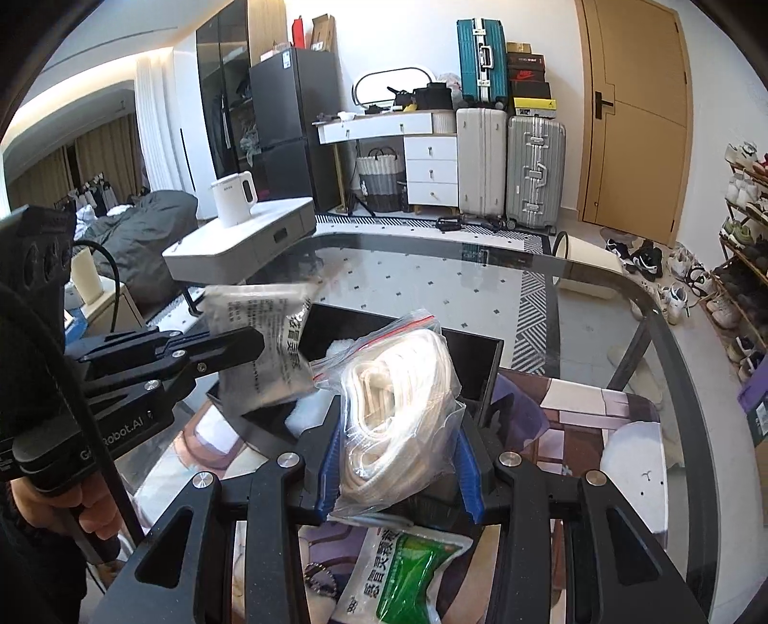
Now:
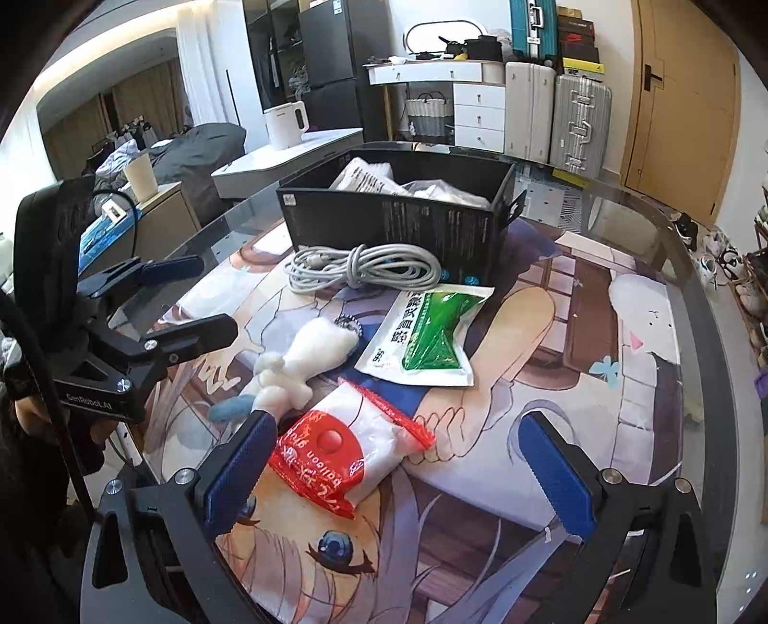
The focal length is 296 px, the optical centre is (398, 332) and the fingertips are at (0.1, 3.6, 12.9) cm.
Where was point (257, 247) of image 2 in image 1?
[200, 434]
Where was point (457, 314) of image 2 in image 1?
[430, 571]
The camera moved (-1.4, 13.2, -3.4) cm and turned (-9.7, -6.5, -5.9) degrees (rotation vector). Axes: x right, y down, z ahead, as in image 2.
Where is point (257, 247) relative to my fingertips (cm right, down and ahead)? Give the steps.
Same point in image 1: (200, 434)
Lens distortion: too large to triangulate
Depth by eye ≈ 29.1 cm
Right of the camera ≈ -15.7 cm
Down from the camera ≈ -9.4 cm
Offset = (right, down, depth) - fingertips = (-15.7, -9.4, 29.1) - (0.1, 3.6, 12.9) = (-15.8, -13.0, 16.2) cm
Would closing now pinch that exact spot? no
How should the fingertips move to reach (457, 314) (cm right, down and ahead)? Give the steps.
Same point in image 1: (430, 571)
Lens distortion: too large to triangulate
Depth by eye ≈ 18.0 cm
Right of the camera = (x - centre x) · depth / focal length = (457 - 398) · 18.0 / 296 = 3.6 cm
Down from the camera = (y - centre y) · depth / focal length = (314 - 332) · 18.0 / 296 = -1.1 cm
Offset = (right, down, depth) - fingertips = (3.6, -1.1, 18.0) - (0.1, 3.6, 12.9) = (3.5, -4.7, 5.1) cm
Would closing now pinch that exact spot? no
